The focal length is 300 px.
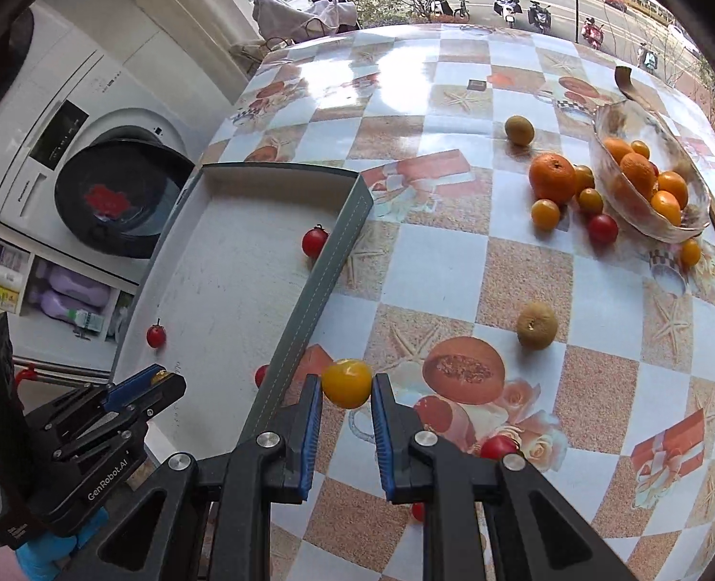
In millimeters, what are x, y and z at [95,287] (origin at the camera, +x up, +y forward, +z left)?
(31, 704, 888)

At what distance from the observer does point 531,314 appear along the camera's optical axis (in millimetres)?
146

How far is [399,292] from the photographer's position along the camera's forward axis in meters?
0.200

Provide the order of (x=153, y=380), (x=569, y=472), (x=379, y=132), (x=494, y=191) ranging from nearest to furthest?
1. (x=569, y=472)
2. (x=153, y=380)
3. (x=494, y=191)
4. (x=379, y=132)

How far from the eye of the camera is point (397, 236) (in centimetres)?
21.4

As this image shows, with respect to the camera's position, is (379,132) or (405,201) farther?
(379,132)

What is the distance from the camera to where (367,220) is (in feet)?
0.750

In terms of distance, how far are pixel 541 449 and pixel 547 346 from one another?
0.066 metres

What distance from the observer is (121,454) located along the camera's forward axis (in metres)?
0.092

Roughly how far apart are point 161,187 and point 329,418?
1030 mm

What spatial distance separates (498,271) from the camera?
0.182 metres

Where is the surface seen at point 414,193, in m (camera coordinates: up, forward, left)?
(0.077, 0.222, -0.045)

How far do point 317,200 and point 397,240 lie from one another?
83 mm

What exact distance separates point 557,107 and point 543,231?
0.164 metres

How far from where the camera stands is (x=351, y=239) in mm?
217

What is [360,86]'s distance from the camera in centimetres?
29.4

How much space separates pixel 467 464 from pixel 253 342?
195mm

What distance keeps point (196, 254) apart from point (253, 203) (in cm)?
8.4

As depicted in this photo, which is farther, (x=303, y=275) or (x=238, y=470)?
(x=303, y=275)

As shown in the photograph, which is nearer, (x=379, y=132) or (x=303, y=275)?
(x=303, y=275)

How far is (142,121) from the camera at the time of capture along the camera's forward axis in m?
0.661

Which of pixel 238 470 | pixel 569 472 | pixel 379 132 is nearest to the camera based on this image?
pixel 238 470

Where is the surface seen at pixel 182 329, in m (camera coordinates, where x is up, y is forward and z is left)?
(-0.037, 0.255, 0.174)
